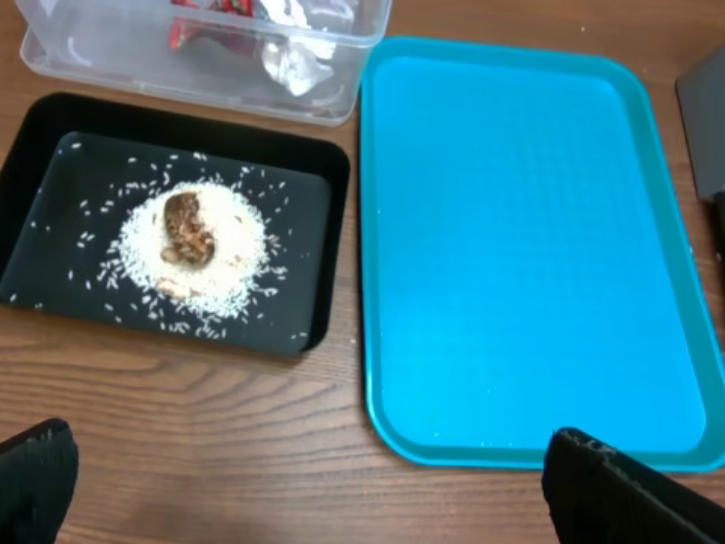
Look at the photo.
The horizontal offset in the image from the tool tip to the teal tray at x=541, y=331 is 19.3 cm to the right.
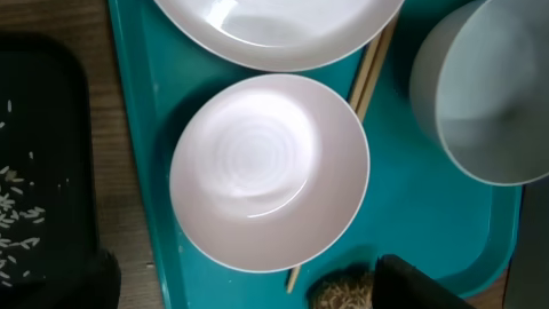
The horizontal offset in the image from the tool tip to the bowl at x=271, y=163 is 1.6 cm to the right.
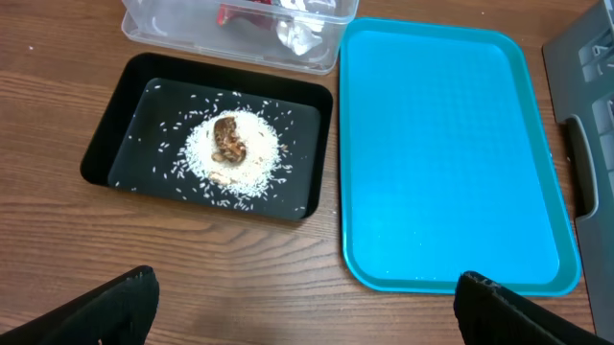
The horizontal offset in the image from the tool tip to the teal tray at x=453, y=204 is 19.2 cm to the right.
